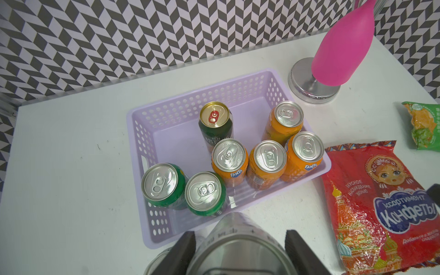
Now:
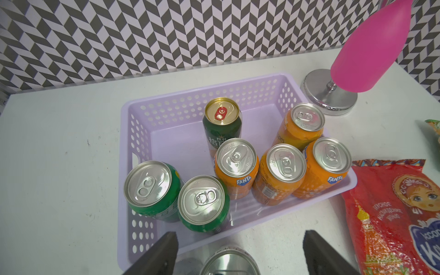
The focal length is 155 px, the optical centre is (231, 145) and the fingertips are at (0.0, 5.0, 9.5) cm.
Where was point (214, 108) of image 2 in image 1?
[208, 112]
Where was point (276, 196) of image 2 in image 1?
[264, 183]
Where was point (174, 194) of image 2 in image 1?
[181, 188]
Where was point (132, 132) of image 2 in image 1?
[138, 137]
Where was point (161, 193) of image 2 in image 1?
[170, 189]
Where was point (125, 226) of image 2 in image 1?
[145, 216]
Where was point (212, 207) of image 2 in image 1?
[212, 196]
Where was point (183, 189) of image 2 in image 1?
[188, 184]
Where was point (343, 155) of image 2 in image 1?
[318, 146]
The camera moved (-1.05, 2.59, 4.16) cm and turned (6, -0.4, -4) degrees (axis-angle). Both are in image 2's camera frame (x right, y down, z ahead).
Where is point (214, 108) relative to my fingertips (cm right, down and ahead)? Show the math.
Match in image 1: (208, 112)
Lens distortion: small
Without the rotation = (208, 112) rotated by (-6, 0.4, 4) degrees = (211, 127)
Shift in y = 127 - 108 = 19 px
Pixels from centre = 127 - 145 = -18 px
Depth = (focal length × move down - pixels from centre × move ahead) / shift = (155 × 2.59 - (-18) × 4.16) / 19 = (401.45 - (-74.88)) / 19 = 476.33 / 19 = 25.1 cm
Right of the camera ≈ -2.7 cm
Down from the camera ≈ -5.6 cm
From the fingertips = (right, down, depth) - fingertips = (-2.7, -5.6, 25.1) - (0.0, 5.0, 9.5) = (-2.7, -10.6, 15.6) cm
Between the fingers? no
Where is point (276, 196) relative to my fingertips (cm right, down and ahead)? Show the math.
Match in image 1: (264, 183)
Lens distortion: small
Without the rotation = (264, 183) rotated by (-6, 0.4, 4) degrees = (263, 203)
Shift in x = 263 - 276 = -13 px
Pixels from centre = 263 - 231 = 32 px
Depth = (focal length × move right - pixels from centre × move ahead) / shift = (155 × (-1.05) - 32 × 4.16) / (-13) = (-162.75 - 133.12) / (-13) = -295.87 / (-13) = 22.8 cm
Right of the camera ≈ 6.7 cm
Down from the camera ≈ 6.9 cm
From the fingertips = (right, down, depth) - fingertips = (6.7, 6.9, 22.8) - (0.0, 5.0, 9.5) = (6.7, 1.9, 13.3) cm
Between the fingers? no
